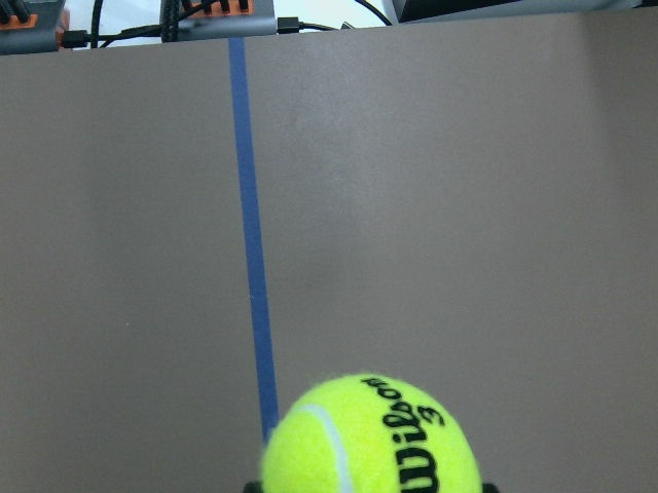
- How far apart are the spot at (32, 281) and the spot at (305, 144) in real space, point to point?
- around 183 millimeters
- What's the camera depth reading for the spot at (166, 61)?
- around 305 millimeters
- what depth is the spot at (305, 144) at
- around 302 millimeters
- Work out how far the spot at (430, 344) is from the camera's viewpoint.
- around 286 millimeters
